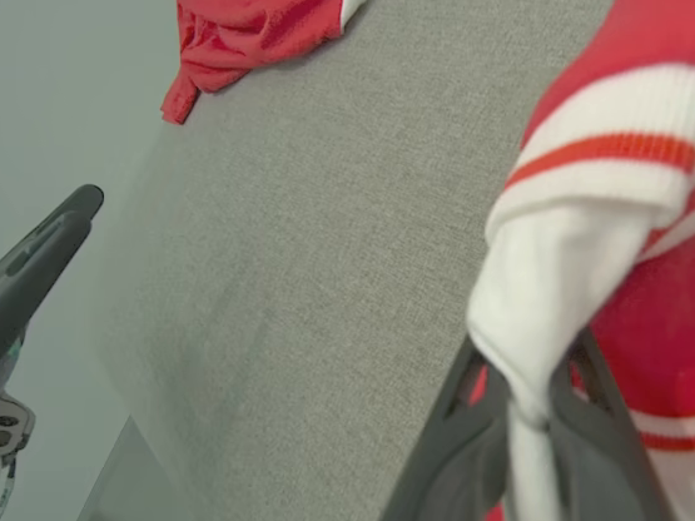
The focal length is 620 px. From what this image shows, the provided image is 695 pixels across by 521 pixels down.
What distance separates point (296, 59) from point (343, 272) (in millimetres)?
171

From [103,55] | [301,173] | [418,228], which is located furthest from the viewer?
[103,55]

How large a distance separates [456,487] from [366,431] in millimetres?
173

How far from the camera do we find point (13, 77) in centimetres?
86.4

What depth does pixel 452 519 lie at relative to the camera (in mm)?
65

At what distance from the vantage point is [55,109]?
0.896 meters

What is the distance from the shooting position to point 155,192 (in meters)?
0.504

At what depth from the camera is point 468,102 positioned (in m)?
0.247

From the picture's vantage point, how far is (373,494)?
0.224 meters

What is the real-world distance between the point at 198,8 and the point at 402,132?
8.64 inches

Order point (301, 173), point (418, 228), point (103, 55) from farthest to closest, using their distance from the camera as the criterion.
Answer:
point (103, 55) > point (301, 173) > point (418, 228)

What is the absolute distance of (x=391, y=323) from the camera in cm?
24.0

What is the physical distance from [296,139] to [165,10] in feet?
2.172

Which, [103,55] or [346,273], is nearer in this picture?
[346,273]

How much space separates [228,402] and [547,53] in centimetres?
22.5

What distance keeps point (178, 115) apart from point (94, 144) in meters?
0.469

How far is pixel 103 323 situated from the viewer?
1.715 ft

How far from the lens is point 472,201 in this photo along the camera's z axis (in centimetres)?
22.5

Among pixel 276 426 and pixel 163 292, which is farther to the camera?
pixel 163 292

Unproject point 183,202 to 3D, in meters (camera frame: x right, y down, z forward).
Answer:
(-0.105, -0.039, 0.451)

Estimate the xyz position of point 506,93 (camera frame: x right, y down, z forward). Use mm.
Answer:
(60, -64, 231)

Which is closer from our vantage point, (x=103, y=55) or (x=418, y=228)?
(x=418, y=228)

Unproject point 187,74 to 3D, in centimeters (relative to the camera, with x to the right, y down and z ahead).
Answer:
(-11.5, -13.9, 50.7)
